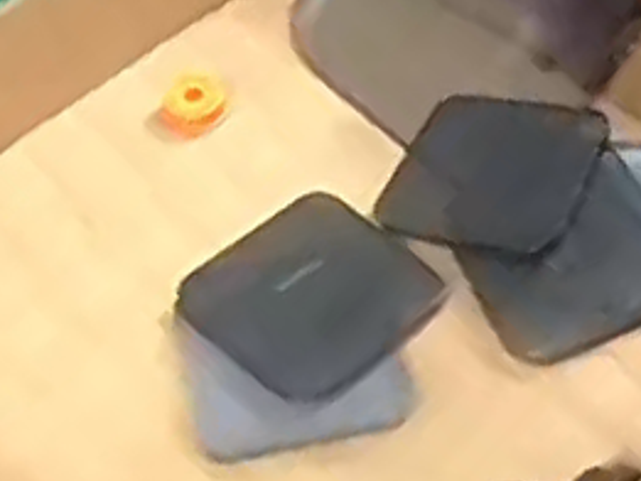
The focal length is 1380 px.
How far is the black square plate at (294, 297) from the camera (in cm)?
48.4
